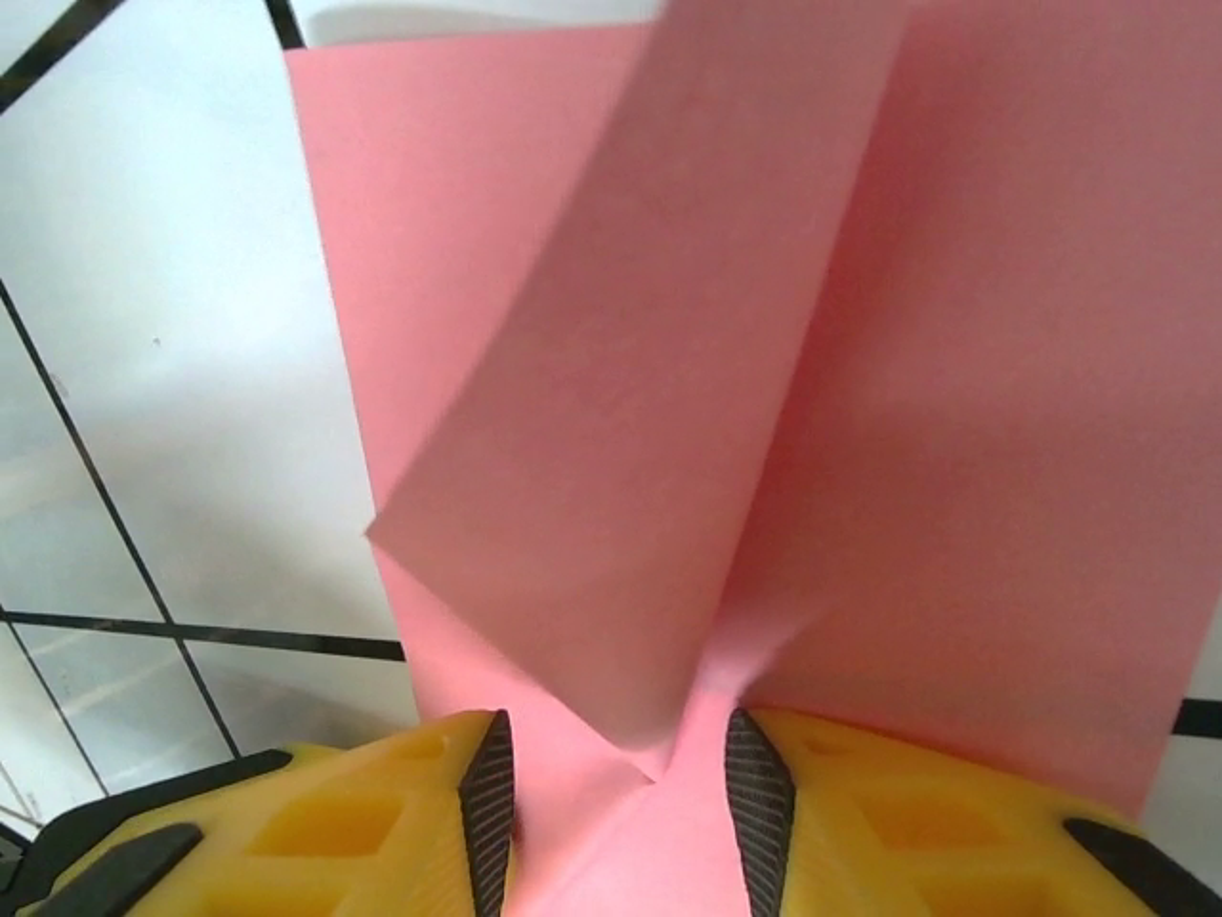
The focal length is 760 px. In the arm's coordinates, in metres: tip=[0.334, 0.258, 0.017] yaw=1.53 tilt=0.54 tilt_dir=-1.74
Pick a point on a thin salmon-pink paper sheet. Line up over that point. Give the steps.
Thin salmon-pink paper sheet: pixel (919, 511)
Where the gripper would land: (653, 711)
Gap right in the picture: about 0.029 m
Gap up in the picture: about 0.036 m
Picture right, in the arm's axes = (cos(yaw), sin(yaw)) = (cos(1.53), sin(1.53)) = (0.041, 0.999)
Picture up, in the arm's axes = (-sin(yaw), cos(yaw)) = (-0.999, 0.041)
Move = gap right * picture right + gap up * picture up = 0.029 * (0.041, 0.999) + 0.036 * (-0.999, 0.041) = (-0.035, 0.030) m
Goal = tip + move = (0.334, 0.258) + (-0.035, 0.030) = (0.299, 0.288) m
Distance to move = sqrt((-0.035)^2 + 0.030^2) = 0.046 m
Lined up already (within 0.02 m)? 0.046 >= 0.02, so no
